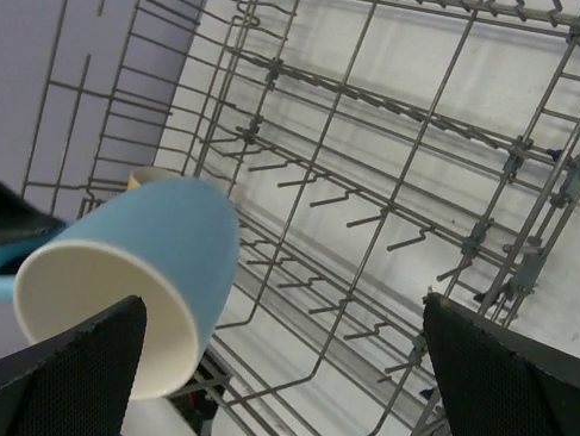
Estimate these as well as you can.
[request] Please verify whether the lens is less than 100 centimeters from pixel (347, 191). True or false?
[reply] true
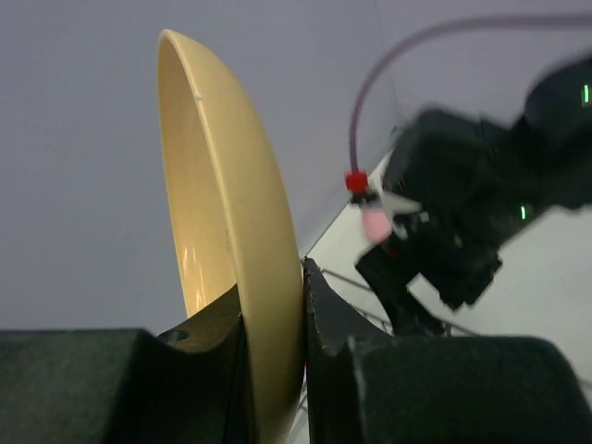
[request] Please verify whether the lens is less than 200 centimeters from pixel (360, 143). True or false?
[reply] true
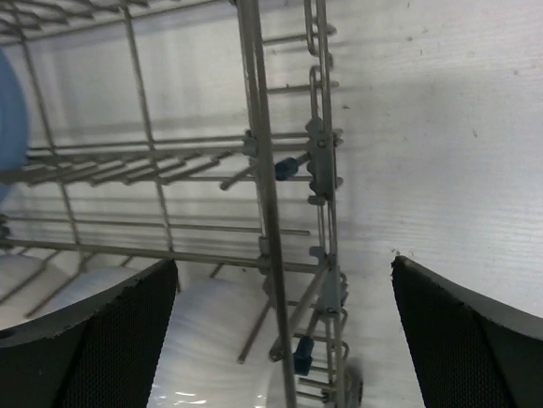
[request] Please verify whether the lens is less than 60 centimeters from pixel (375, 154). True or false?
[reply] true
